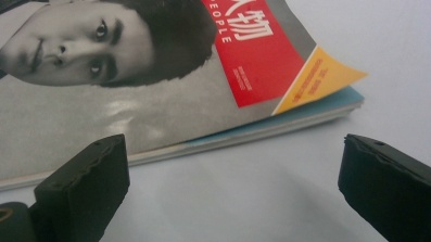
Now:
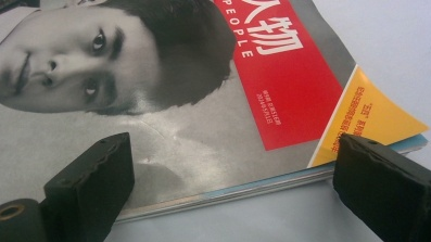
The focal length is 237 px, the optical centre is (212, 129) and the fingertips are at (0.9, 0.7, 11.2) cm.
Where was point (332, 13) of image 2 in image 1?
[300, 8]
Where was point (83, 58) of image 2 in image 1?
[88, 43]
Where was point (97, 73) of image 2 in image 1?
[100, 55]
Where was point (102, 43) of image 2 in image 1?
[104, 32]
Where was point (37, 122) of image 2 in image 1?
[51, 93]
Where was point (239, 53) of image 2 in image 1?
[220, 39]
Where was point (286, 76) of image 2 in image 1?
[257, 55]
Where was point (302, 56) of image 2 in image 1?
[272, 40]
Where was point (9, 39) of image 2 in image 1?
[24, 28]
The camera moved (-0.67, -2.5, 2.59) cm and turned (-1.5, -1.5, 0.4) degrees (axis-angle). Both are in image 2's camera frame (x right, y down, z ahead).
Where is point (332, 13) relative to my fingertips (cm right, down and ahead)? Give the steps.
Match in image 1: (300, 8)
Lens distortion: small, but the shift is too small to rely on once the turn is undone
Estimated depth ≈ 15.7 cm
Right of the camera ≈ 8.1 cm
Down from the camera ≈ -7.8 cm
From the fingertips = (right, down, depth) - fingertips = (8.1, -7.8, 15.7) - (0.9, 0.7, 11.2) = (7.2, -8.5, 4.5) cm
Is that point where the fingertips would close? no
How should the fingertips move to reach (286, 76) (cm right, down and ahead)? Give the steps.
Match in image 1: (257, 55)
Lens distortion: small
Corrected for the turn = (257, 55) rotated by (1.5, 1.5, -0.4) degrees = (263, 47)
Shift in y = 47 - 76 = -29 px
Pixels from centre = 47 - 129 = -82 px
Depth = (focal length · move down - pixels from centre · move ahead) / shift = (237 · (-2.5) - (-82) · 2.59) / (-29) = (-592.5 - (-212.38)) / (-29) = -380.12 / (-29) = 13.1 cm
Right of the camera = (x - centre x) · depth / focal length = (286 - 212) · 13.1 / 237 = 4.1 cm
Down from the camera = (y - centre y) · depth / focal length = (76 - 129) · 13.1 / 237 = -2.9 cm
From the fingertips = (right, down, depth) - fingertips = (4.1, -2.9, 13.1) - (0.9, 0.7, 11.2) = (3.2, -3.6, 1.9) cm
Is that point where the fingertips would close? no
